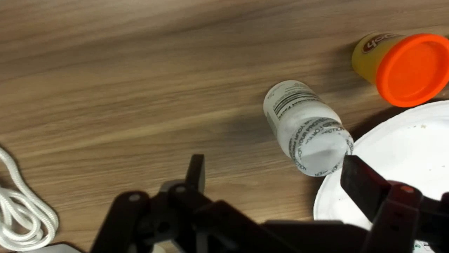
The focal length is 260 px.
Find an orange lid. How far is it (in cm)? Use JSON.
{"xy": [412, 76], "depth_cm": 18.0}
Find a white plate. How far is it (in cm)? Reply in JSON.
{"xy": [402, 148], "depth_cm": 27.9}
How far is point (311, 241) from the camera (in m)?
0.087
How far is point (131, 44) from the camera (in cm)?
20.7
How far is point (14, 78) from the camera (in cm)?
21.3
